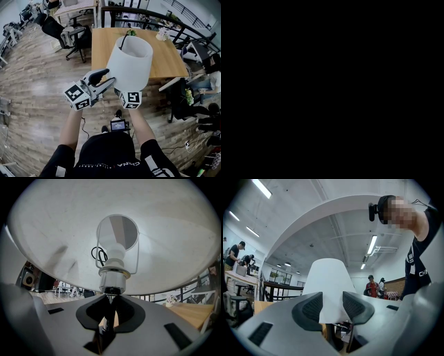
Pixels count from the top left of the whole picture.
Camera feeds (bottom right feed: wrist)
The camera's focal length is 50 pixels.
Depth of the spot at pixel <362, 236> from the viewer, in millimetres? About 2333 mm.
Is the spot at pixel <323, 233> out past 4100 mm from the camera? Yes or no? No.
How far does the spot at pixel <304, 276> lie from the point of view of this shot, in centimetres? About 740.6 cm.
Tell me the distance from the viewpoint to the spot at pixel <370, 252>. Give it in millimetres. About 2521 mm.
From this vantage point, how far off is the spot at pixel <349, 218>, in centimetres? About 166.3 cm.
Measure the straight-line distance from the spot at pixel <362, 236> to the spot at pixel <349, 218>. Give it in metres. About 1.167 m.
